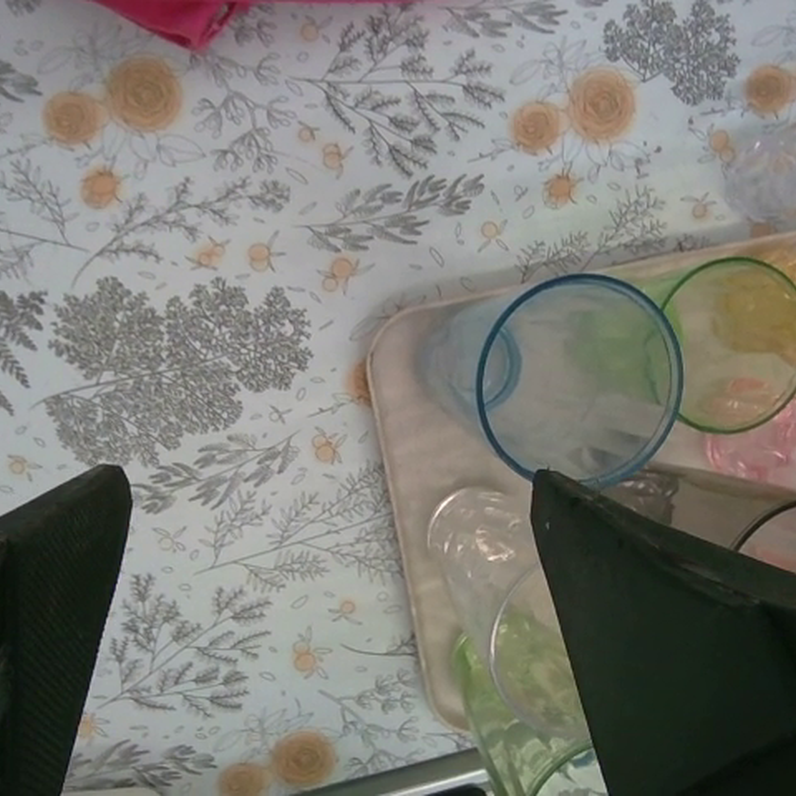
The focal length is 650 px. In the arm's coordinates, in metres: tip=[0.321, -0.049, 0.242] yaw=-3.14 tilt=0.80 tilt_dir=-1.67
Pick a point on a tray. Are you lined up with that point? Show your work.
Tray: pixel (436, 456)
Spot straight below the gripper: (290, 402)
Offset right in the image ≈ 0.087 m
Offset up in the image ≈ -0.033 m
Image right, in the arm's axes = (cos(yaw), sin(yaw)) = (cos(-3.14), sin(-3.14)) = (-1.000, -0.002)
Image up, in the arm's axes = (-sin(yaw), cos(yaw)) = (0.002, -1.000)
Move = offset right * image right + offset up * image up = 0.087 * (-1.000, -0.002) + (-0.033) * (0.002, -1.000) = (-0.087, 0.033) m
New position = tip + move = (0.321, -0.049) + (-0.087, 0.033) = (0.234, -0.016) m
Length of the move = sqrt((-0.087)^2 + 0.033^2) = 0.093 m
Lined up (within 0.02 m)? 0.093 >= 0.02, so no
